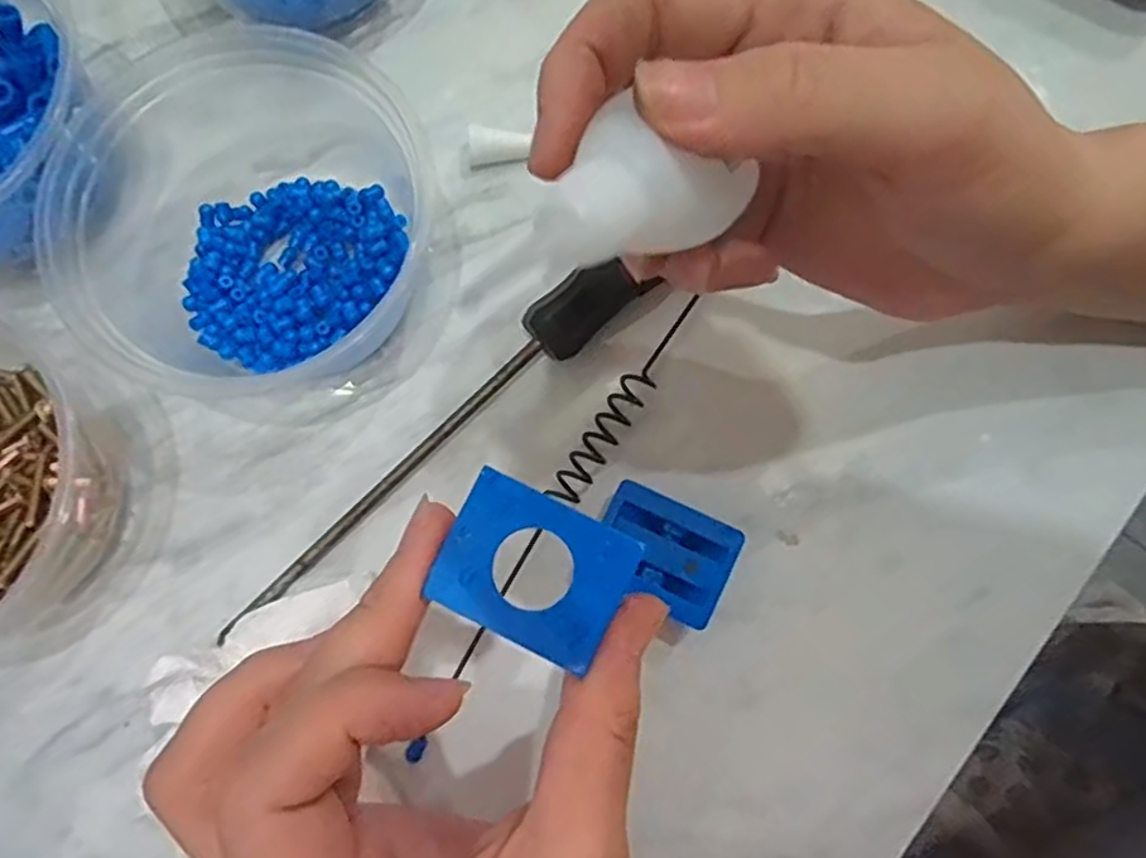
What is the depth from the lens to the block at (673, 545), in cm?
24.6
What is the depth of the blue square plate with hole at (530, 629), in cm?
16.4
